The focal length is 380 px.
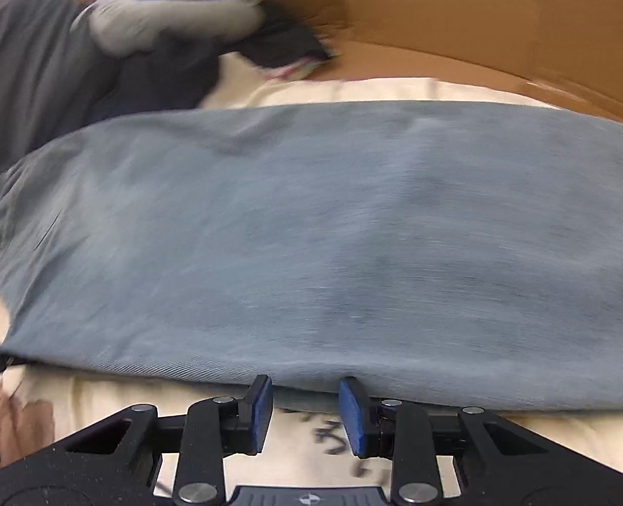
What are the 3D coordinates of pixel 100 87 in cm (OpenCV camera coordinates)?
(-30.4, -25.0, 44.4)

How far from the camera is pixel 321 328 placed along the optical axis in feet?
0.610

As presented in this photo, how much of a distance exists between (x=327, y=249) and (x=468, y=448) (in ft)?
0.532

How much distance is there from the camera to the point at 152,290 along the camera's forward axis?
250 mm

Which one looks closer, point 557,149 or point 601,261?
point 601,261

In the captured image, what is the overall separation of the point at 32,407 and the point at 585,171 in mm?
469

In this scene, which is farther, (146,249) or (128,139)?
(128,139)

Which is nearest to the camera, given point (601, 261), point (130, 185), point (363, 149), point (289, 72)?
point (601, 261)

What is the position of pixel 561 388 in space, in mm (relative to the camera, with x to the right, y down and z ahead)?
(112, 57, 132)

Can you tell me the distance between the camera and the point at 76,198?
367 millimetres

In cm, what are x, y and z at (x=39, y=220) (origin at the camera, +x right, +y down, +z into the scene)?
(-34.0, -5.1, 37.7)

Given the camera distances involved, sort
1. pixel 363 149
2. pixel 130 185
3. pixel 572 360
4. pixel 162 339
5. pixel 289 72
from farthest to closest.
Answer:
1. pixel 289 72
2. pixel 130 185
3. pixel 363 149
4. pixel 162 339
5. pixel 572 360

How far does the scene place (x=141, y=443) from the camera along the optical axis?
0.065 meters

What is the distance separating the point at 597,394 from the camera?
0.123 meters

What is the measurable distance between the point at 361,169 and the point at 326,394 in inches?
6.36

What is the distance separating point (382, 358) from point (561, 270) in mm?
110

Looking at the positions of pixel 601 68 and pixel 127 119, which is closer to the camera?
pixel 601 68

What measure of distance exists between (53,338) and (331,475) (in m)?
0.252

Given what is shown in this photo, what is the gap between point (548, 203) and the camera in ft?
0.654

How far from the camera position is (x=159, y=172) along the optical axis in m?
0.345

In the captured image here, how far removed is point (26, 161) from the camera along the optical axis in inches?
16.49

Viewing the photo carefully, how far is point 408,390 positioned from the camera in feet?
0.457

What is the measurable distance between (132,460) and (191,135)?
1.126ft
